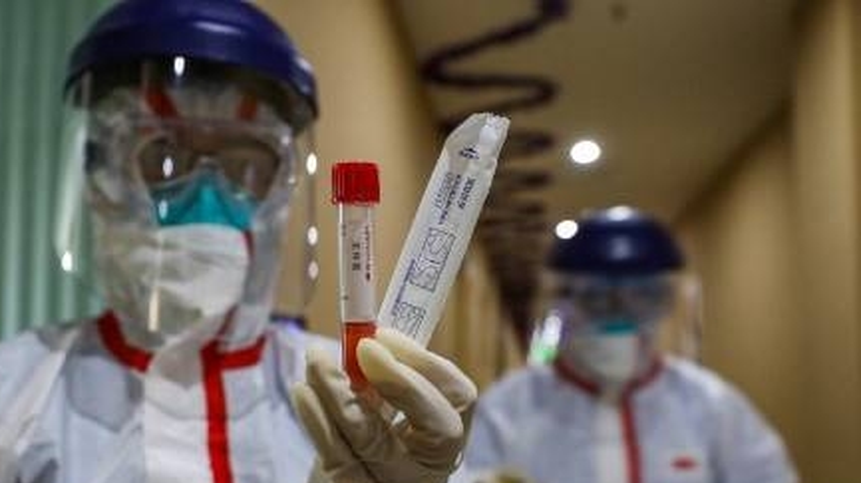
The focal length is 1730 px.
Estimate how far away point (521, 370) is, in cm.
278.5
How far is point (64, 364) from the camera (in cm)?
154.3
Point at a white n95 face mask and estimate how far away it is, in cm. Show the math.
Location: (172, 275)
Opposite edges: (100, 277), (247, 273)
Size in pixels = sqrt((247 - 100)**2 + (277 - 273)**2) = 147 px
Physical size ~ 13.0 cm
Distance = focal length * physical size / size in pixels = 1730 * 13.0 / 147 = 153.0 cm
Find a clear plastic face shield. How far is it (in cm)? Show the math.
Location: (179, 191)
Opposite edges: (160, 342), (195, 62)
Size in pixels = sqrt((195 - 160)**2 + (342 - 62)**2) = 282 px
Physical size ~ 25.6 cm
Distance = focal length * physical size / size in pixels = 1730 * 25.6 / 282 = 157.0 cm
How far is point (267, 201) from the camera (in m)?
1.594
